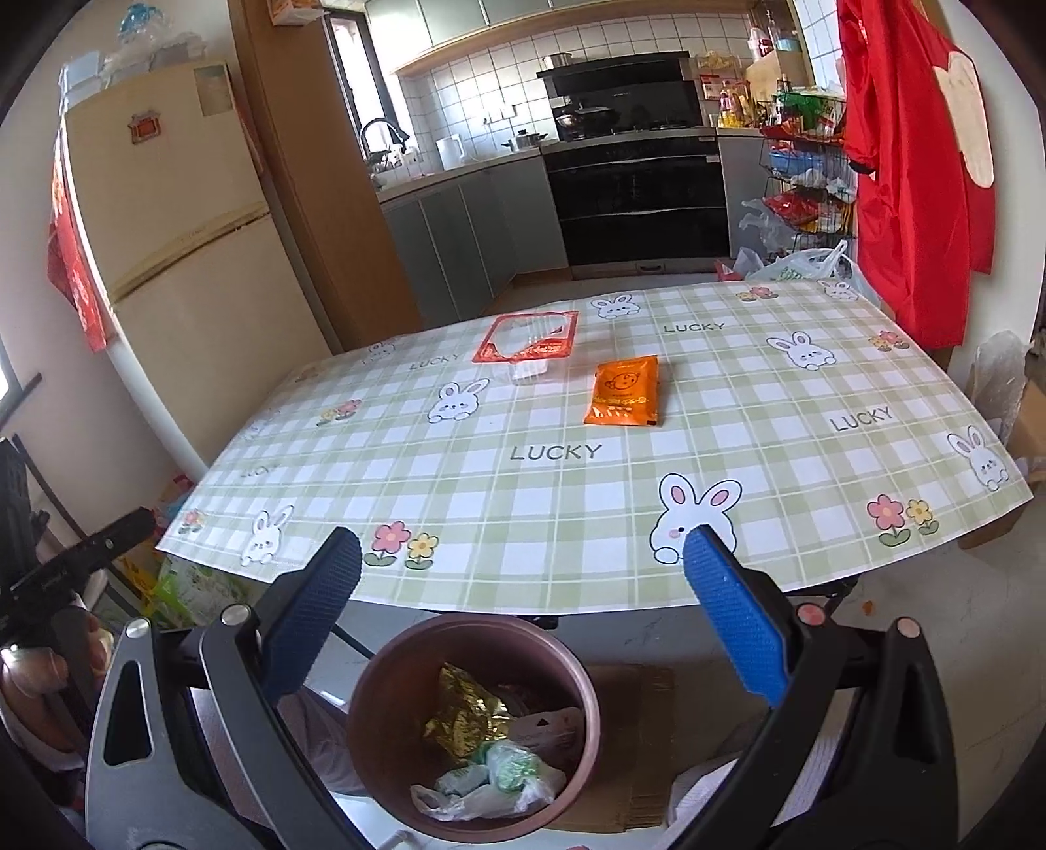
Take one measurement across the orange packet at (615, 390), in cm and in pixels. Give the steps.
Physical size ~ 7.7 cm
Endpoints: (592, 390), (659, 390)
Apparent size = 659 - 592 = 67 px
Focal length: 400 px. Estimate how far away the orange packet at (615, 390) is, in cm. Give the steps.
Depth = focal length * physical size / apparent size = 400 * 7.7 / 67 = 46.0 cm
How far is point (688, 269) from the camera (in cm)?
197.8
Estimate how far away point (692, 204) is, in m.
1.744
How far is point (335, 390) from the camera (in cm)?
69.0
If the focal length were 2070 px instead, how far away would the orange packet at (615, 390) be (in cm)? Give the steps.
Depth = focal length * physical size / apparent size = 2070 * 7.7 / 67 = 237.9 cm
